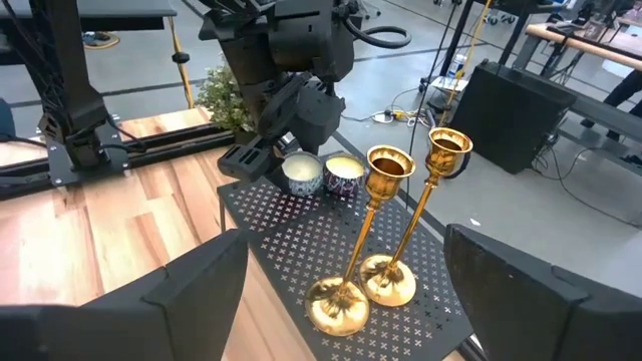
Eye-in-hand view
Query: side-to-side offset of the black cross-perforated rack located at column 306, row 227 from fingertips
Give it in cm. Format: JSON Use signs: + is right.
Result: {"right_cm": -2.6}
Query: How much up or down, in gripper terms, separates the jaws' aim from the shiny brass candlestick located at column 337, row 307 in cm? Format: JSON Use signs: + is up.
Result: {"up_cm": -17.5}
Query: Moving forward 20 centimetres along where it's aimed, does the hand stay short of the black cross-perforated rack located at column 306, row 227? Format: JSON
Result: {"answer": true}
Query: What's the remaining forward stroke to the shiny brass candlestick located at column 337, row 307 in cm? Format: JSON
Result: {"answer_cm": 16.4}
